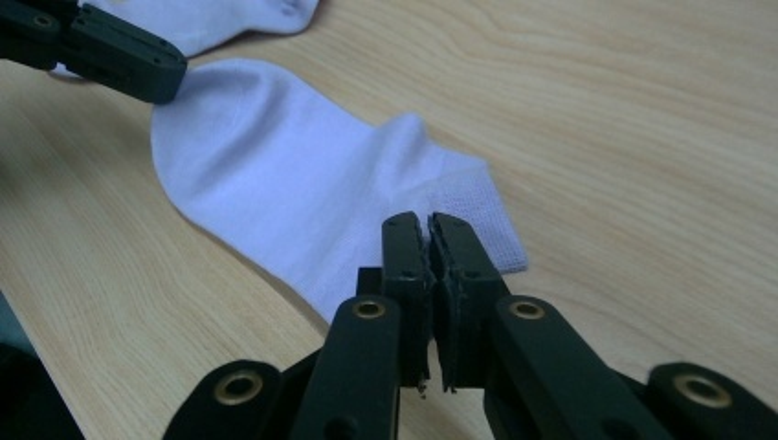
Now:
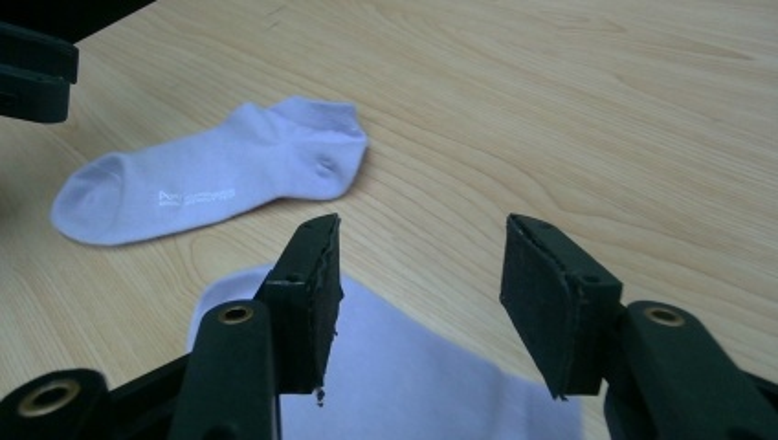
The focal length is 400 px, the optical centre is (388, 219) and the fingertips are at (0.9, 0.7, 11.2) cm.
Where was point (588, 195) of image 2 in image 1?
[527, 18]
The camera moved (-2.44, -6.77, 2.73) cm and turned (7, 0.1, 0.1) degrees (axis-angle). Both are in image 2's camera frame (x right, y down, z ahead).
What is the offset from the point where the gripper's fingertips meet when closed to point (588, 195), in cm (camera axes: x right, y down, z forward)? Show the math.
Match in image 1: (527, 18)
Lens distortion: small
With the camera's turn undone = (527, 18) rotated by (-7, -0.1, -0.1) degrees = (519, 76)
Parallax in y = 76 − 195 = -119 px
Pixels from centre = 76 − 219 = -143 px
Depth = (focal length × move down − pixels from centre × move ahead) / parallax = (400 × (-6.77) − (-143) × 2.73) / (-119) = (-2708 − (-390.39)) / (-119) = -2317.61 / (-119) = 19.5 cm
Right of the camera = (x − centre x) × depth / focal length = (588 − 388) × 19.5 / 400 = 9.8 cm
Down from the camera = (y − centre y) × depth / focal length = (195 − 219) × 19.5 / 400 = -1.2 cm
Offset = (right, down, depth) − fingertips = (9.8, -1.2, 19.5) − (0.9, 0.7, 11.2) = (8.9, -1.9, 8.3) cm
If I closed now, would that point be between the fingertips? no
